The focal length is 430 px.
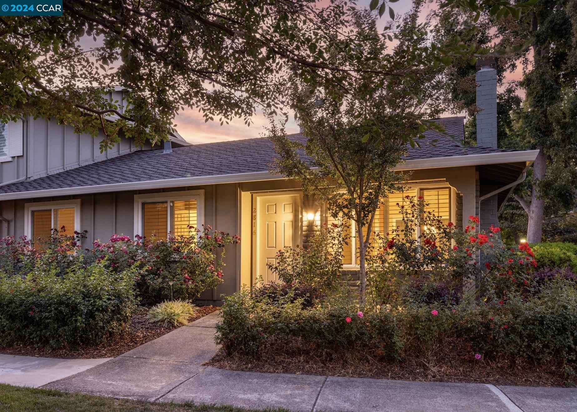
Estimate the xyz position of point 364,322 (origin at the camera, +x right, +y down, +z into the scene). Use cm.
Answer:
(88, 135, 492)

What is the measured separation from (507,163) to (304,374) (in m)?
4.77

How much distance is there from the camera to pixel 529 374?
4.54 meters

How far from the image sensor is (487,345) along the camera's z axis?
4.73 m

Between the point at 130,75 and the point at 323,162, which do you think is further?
the point at 323,162

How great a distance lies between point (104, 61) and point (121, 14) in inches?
27.7

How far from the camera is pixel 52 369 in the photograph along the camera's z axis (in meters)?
5.01

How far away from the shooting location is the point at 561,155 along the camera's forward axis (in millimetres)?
16125

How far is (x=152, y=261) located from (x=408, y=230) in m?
4.81

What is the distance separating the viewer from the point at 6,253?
34.9 ft

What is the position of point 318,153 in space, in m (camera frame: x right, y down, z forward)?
(0.45, -0.78, 6.36)

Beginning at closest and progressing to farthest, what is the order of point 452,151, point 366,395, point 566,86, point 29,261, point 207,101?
1. point 366,395
2. point 207,101
3. point 452,151
4. point 29,261
5. point 566,86

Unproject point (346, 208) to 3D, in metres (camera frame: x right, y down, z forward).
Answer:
(0.84, 0.03, 6.22)

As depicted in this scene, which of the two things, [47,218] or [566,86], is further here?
[566,86]

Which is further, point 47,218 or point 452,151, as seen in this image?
point 47,218

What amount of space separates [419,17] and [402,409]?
505 cm

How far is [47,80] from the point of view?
20.5ft

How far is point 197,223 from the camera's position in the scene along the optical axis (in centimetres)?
926

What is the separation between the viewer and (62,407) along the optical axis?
3736mm

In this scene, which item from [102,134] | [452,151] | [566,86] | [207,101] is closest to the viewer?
[207,101]

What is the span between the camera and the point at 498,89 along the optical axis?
63.2 feet

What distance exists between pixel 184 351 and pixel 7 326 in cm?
265

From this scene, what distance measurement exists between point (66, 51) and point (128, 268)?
157 inches
